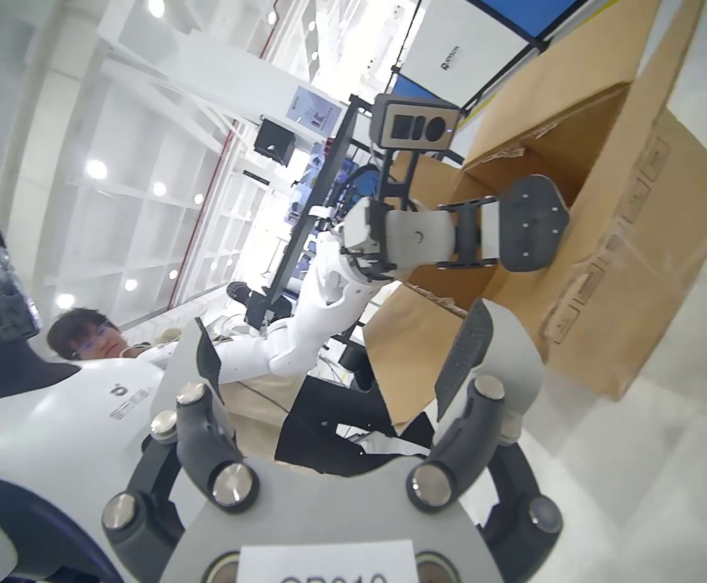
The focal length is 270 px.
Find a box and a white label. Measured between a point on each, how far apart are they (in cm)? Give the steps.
Box: pixel (582, 116), depth ≈ 23.2 cm
White label: pixel (389, 561), depth ≈ 4.8 cm
Offset in the image plane ≈ 30.9 cm
Depth offset = 23.2 − 4.8 = 18.4 cm
Straight-line distance = √(offset in the image plane² + depth offset²) = √(30.9² + 18.4²) = 36.0 cm
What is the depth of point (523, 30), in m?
2.031
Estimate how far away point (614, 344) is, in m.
0.231
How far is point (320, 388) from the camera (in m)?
1.317
